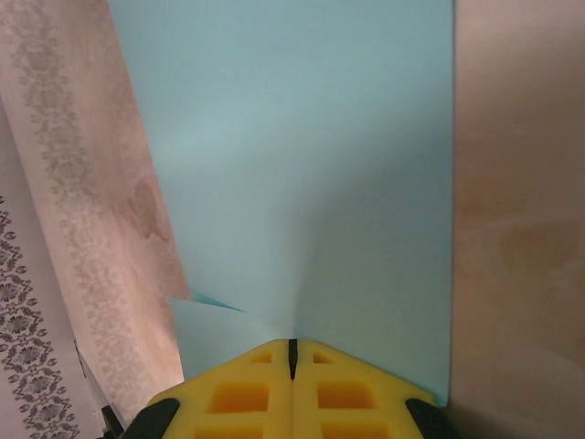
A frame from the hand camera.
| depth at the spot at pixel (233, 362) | 77 mm |
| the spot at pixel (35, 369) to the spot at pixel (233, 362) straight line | 731 mm |
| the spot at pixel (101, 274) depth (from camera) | 284 mm |
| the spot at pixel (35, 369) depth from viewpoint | 619 mm |
